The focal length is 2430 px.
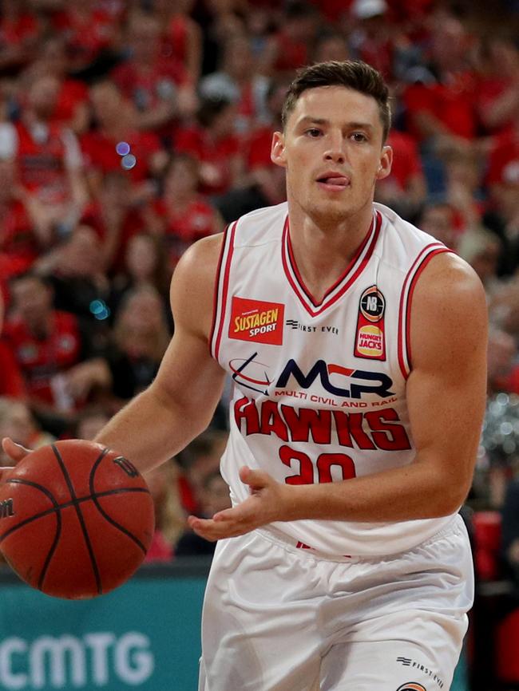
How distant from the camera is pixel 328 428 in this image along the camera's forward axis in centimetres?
700

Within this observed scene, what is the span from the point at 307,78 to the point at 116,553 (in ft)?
5.17

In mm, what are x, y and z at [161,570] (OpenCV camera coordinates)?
(-465, 1073, 11567)

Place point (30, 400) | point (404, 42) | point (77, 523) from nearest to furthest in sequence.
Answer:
1. point (77, 523)
2. point (30, 400)
3. point (404, 42)

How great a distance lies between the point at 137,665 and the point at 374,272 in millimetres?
4775

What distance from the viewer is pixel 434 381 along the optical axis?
661cm

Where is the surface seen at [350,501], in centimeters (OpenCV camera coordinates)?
(24, 41, 635)

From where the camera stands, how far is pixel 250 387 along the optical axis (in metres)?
7.19

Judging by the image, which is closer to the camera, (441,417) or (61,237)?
(441,417)

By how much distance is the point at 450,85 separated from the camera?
2337cm

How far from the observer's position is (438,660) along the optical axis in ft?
21.9

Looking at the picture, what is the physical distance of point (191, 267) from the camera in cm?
744

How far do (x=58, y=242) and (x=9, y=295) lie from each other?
1.82 metres

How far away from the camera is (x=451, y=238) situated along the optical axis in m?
18.0

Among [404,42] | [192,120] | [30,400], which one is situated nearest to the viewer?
[30,400]

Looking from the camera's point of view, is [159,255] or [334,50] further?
[334,50]

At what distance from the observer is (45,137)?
18.2 m

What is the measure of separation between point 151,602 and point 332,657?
15.2 feet

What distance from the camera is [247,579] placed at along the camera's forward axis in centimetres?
731

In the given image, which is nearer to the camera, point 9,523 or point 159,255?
point 9,523

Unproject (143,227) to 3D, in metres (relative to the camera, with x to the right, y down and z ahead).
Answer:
(-0.82, -0.84, 17.25)

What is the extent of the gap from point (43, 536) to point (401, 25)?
19.5 meters

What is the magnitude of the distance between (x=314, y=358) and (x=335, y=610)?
72 centimetres
